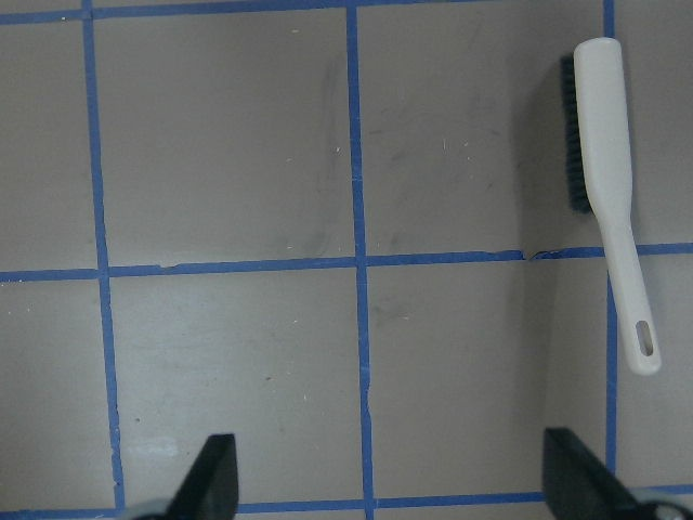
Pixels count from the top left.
1. Jaw opening for the brush handle at x=636, y=325?
24 mm
2. Estimate the physical length of the brush handle at x=636, y=325 from the picture.
126 mm
3. Depth reading at the brush handle at x=636, y=325?
402 mm
